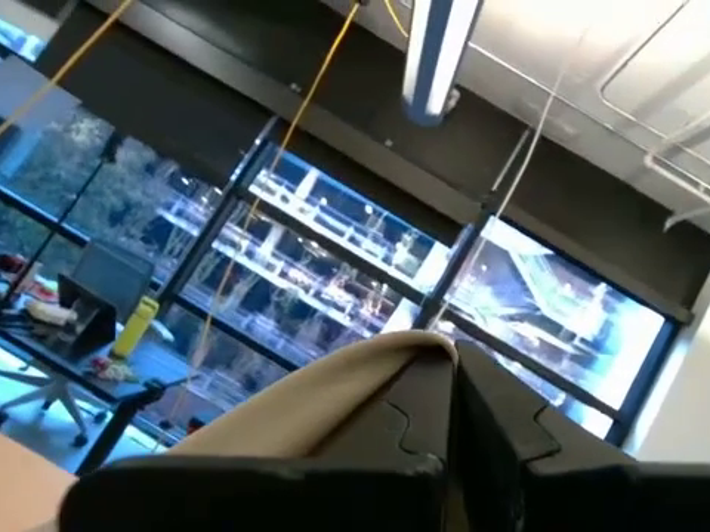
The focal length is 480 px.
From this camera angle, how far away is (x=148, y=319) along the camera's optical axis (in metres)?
2.017

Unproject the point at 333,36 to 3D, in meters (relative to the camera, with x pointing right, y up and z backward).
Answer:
(-0.136, 1.535, -3.230)

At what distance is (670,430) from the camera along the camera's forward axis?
8.607ft

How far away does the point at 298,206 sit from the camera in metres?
3.194

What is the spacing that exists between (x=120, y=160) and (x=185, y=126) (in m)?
0.457

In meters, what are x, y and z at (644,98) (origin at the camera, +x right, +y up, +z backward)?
(1.518, 0.884, -2.368)

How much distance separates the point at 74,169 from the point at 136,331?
170.6 centimetres

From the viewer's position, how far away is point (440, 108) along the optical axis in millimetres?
2027

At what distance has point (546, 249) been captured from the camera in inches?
122.24

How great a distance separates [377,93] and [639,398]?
2634 millimetres

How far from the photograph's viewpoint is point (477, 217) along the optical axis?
3083 millimetres

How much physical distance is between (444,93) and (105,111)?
2.368 meters

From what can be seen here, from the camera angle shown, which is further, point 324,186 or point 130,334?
point 324,186

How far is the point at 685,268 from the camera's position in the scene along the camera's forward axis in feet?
9.866

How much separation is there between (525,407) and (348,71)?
11.160 ft

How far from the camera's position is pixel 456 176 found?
3121 millimetres

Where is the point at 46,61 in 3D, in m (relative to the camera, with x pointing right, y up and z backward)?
(-1.980, 1.324, -3.301)

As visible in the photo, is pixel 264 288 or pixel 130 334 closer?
pixel 130 334

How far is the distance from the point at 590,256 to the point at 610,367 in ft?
2.465

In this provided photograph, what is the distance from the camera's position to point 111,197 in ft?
10.397
